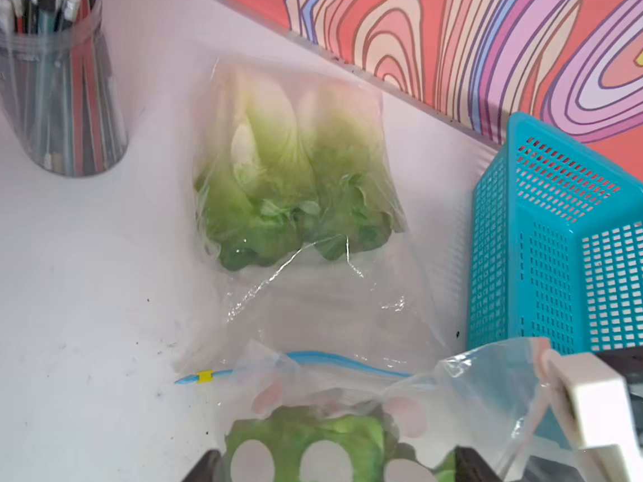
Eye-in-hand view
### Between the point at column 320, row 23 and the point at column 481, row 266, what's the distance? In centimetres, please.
37.3

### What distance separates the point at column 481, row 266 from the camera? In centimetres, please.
44.5

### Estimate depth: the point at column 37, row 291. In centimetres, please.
31.2

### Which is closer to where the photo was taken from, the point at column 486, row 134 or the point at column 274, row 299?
point at column 274, row 299

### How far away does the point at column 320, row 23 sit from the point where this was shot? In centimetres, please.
52.9

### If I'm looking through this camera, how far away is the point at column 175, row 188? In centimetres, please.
38.4

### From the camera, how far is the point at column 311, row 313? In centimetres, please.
38.5

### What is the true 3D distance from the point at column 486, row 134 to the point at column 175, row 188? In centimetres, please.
48.8

